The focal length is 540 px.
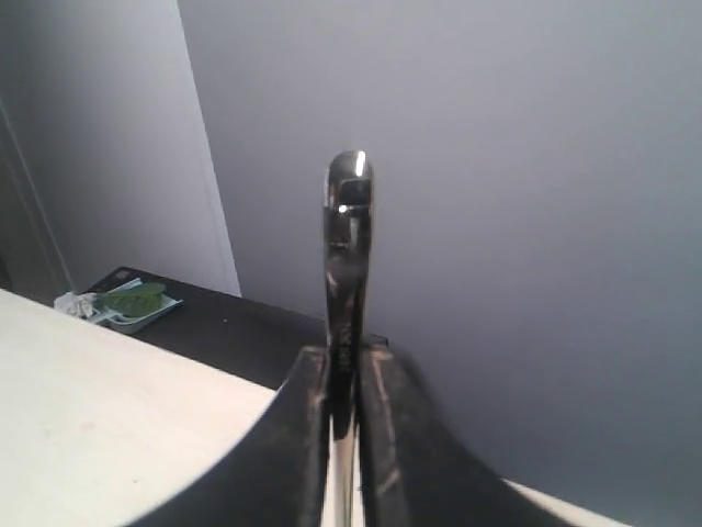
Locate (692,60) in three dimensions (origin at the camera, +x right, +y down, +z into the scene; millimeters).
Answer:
(291, -154, 462)

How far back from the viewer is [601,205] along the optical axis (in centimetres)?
56.3

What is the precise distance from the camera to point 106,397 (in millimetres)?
597

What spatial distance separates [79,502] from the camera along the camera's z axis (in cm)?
48.0

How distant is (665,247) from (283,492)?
57.8 centimetres

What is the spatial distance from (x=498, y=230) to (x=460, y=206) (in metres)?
0.054

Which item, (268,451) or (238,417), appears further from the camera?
(238,417)

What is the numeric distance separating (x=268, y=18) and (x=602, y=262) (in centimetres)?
51.1

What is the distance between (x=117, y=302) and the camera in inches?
56.48

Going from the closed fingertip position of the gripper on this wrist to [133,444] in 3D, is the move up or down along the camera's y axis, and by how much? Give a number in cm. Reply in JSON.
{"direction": "down", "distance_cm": 16.6}

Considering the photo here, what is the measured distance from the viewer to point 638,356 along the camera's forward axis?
24.23 inches

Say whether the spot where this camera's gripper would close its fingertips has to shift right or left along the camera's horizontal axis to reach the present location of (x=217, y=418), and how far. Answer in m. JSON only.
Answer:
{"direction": "left", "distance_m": 0.134}

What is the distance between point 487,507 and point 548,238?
592 mm

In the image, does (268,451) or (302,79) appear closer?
(268,451)

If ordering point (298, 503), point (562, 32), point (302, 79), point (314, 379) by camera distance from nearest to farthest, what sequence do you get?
1. point (298, 503)
2. point (314, 379)
3. point (562, 32)
4. point (302, 79)

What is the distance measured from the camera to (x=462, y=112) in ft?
2.001

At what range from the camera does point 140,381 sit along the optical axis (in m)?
0.616

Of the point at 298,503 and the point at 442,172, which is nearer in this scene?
the point at 298,503

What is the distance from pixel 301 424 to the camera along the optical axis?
0.084 m

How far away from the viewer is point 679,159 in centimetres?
50.2

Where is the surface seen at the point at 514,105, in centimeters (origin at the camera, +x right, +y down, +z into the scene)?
(17.3, -14.3, 57.0)

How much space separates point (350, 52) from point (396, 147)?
12.9 centimetres

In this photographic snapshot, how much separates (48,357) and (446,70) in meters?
0.584

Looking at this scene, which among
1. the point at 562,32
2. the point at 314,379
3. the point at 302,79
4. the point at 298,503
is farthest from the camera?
the point at 302,79

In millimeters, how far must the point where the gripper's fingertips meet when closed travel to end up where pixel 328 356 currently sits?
16

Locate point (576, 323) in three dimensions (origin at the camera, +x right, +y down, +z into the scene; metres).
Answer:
(0.269, 0.096, 0.645)

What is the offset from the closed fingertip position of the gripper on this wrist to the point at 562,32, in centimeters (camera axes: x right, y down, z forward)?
(20.0, -22.9, 39.3)
